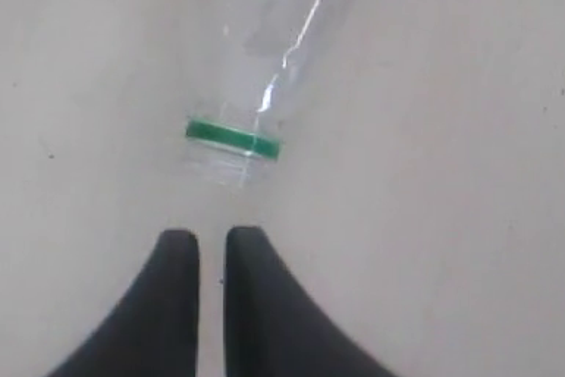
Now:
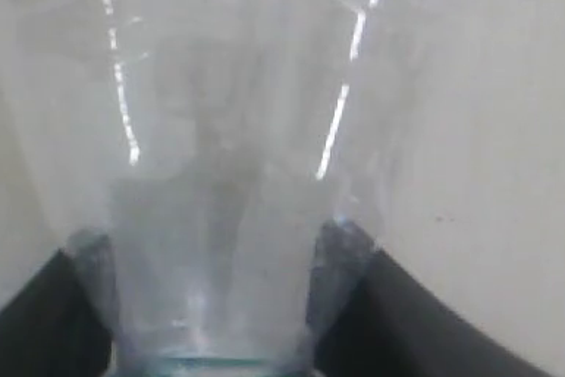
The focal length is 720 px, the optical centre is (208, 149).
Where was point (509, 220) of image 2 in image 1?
[424, 88]
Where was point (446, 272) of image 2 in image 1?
[387, 109]
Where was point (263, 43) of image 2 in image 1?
out of view
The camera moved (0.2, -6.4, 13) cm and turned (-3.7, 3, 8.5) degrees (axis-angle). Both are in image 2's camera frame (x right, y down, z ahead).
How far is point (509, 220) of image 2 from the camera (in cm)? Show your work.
In image 1: (424, 88)
Lens distortion: small
Without the rotation = (424, 88) rotated by (3.7, -3, -8.5) degrees = (371, 14)
Shift in y = 14 - 220 = -206 px
Pixels from centre = 14 - 149 = -135 px
Depth = (focal length * move down - pixels from centre * move ahead) / shift = (720 * (-6.4) - (-135) * 13) / (-206) = (-4608 - (-1755)) / (-206) = -2853 / (-206) = 13.8 cm
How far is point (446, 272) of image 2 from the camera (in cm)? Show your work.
In image 1: (387, 109)
Lens distortion: small
Without the rotation = (387, 109) rotated by (3.7, -3, -8.5) degrees = (337, 40)
Shift in y = 40 - 272 = -232 px
Pixels from centre = 40 - 149 = -109 px
Depth = (focal length * move down - pixels from centre * move ahead) / shift = (720 * (-6.4) - (-109) * 13) / (-232) = (-4608 - (-1417)) / (-232) = -3191 / (-232) = 13.8 cm
